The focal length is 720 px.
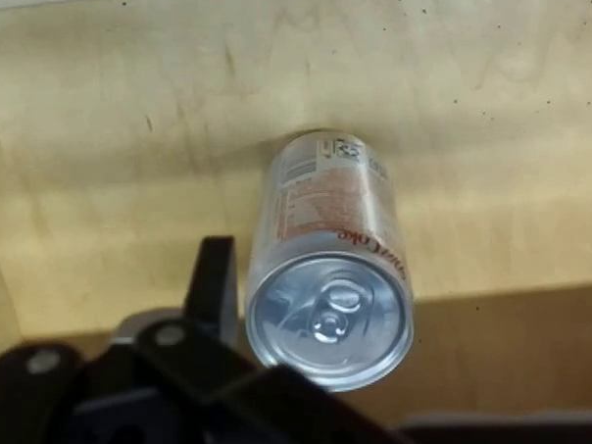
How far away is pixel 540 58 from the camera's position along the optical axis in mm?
294

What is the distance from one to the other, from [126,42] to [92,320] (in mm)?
139

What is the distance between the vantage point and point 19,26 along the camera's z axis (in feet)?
0.966

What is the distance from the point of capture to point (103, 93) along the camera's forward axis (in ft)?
1.005

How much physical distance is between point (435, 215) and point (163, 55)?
139mm

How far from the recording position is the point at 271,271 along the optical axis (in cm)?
22.3

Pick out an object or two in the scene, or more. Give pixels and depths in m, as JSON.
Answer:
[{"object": "can", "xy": [337, 212], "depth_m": 0.239}]

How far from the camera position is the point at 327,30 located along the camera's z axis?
292mm

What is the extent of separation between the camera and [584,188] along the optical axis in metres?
0.318

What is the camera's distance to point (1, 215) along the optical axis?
335mm

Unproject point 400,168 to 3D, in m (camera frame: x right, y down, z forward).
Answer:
(0.046, -0.024, 0.316)

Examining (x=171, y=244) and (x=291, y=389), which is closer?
(x=291, y=389)

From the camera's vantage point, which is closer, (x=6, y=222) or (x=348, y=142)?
(x=348, y=142)

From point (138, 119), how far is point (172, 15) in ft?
0.159

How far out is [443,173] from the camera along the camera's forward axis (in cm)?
31.7

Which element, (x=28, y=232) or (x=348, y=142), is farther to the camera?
(x=28, y=232)

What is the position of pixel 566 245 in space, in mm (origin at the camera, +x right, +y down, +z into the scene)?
(123, 11, 330)

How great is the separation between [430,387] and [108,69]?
0.651 ft
